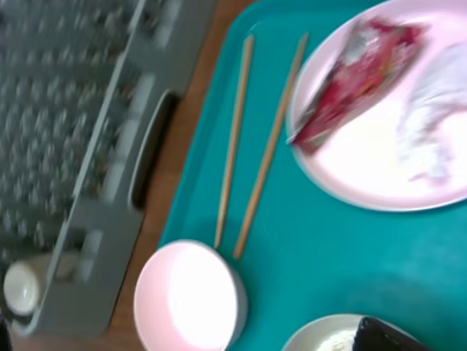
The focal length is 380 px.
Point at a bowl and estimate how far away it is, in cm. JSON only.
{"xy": [189, 291], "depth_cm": 38.3}
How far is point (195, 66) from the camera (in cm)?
47.1
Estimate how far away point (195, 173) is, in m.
0.427
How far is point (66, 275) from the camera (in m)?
0.406
